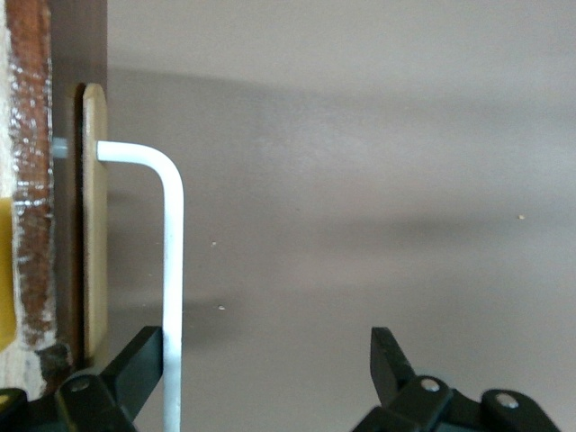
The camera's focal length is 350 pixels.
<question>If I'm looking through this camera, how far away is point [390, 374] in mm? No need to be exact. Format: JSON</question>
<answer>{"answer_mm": 121}</answer>
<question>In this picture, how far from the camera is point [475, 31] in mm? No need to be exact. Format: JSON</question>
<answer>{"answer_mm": 329}</answer>
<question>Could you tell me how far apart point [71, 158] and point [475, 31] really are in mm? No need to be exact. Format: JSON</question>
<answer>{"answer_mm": 364}</answer>
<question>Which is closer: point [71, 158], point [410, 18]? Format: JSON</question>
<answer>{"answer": "point [71, 158]"}</answer>
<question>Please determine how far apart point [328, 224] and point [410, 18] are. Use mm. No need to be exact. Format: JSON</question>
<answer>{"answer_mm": 200}</answer>
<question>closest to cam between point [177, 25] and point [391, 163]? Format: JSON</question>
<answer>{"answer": "point [177, 25]"}</answer>
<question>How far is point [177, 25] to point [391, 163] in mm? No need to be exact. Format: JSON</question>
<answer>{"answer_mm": 211}</answer>
